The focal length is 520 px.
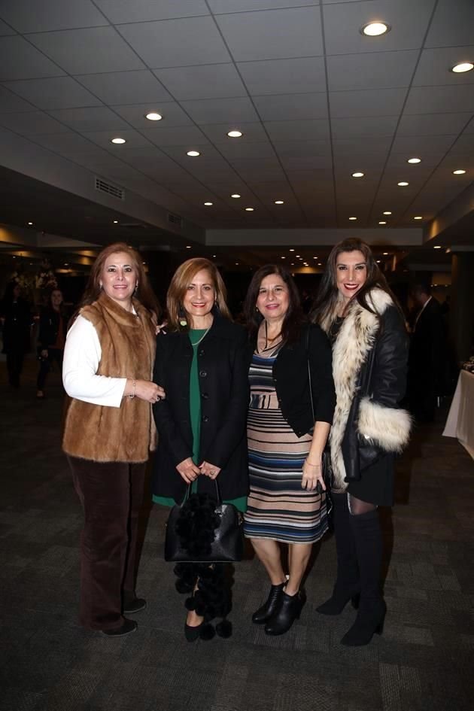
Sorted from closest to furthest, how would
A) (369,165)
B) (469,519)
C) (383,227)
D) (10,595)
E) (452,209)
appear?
1. (10,595)
2. (469,519)
3. (369,165)
4. (452,209)
5. (383,227)

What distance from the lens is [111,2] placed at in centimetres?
326

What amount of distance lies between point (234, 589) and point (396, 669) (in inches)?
37.7

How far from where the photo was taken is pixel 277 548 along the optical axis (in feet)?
8.05

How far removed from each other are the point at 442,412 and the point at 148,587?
6307 mm

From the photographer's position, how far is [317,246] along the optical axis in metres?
14.3

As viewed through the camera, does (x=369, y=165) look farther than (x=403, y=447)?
Yes

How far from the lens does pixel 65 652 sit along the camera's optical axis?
227 cm

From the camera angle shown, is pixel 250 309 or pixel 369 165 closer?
pixel 250 309

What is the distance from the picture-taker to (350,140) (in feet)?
19.8

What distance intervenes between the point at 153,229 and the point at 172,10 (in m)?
7.92

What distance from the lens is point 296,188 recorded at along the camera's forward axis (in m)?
8.73

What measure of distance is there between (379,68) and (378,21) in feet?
2.47

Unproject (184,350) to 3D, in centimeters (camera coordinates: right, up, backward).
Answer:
(-22, 2, -221)

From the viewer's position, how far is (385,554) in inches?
130

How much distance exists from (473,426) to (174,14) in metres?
4.73

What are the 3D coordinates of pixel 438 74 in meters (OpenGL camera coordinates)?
(1.65, 2.31, -4.23)

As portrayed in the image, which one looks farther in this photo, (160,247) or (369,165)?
(160,247)

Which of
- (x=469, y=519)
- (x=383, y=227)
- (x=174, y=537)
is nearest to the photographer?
(x=174, y=537)

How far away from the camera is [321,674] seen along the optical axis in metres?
2.15

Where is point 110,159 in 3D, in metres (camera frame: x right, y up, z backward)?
(-1.74, 2.69, -7.09)

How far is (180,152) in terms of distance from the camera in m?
6.62

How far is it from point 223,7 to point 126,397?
8.70 ft
